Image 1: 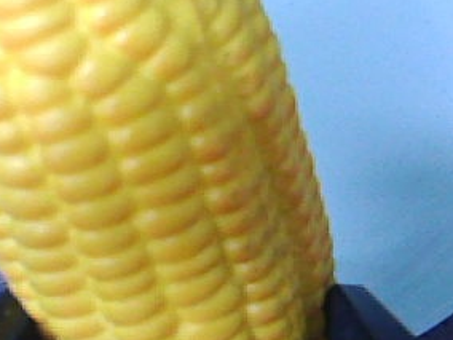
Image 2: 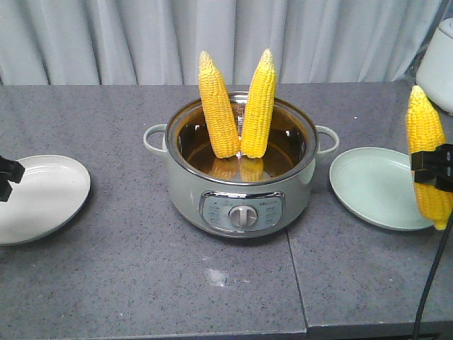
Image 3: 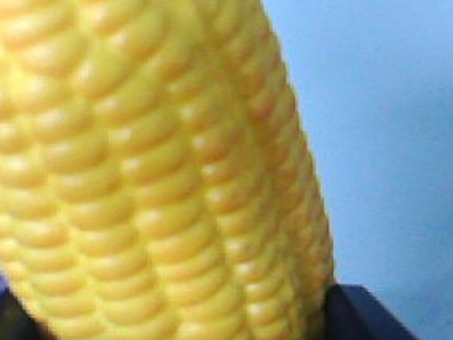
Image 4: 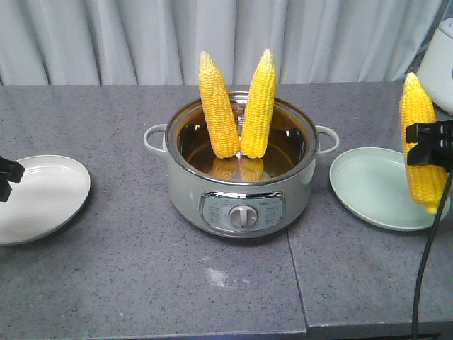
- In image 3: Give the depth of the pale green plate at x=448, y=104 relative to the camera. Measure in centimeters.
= 26.0
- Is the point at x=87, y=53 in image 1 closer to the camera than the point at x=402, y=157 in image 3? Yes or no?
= Yes
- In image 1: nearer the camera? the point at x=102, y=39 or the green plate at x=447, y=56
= point at x=102, y=39
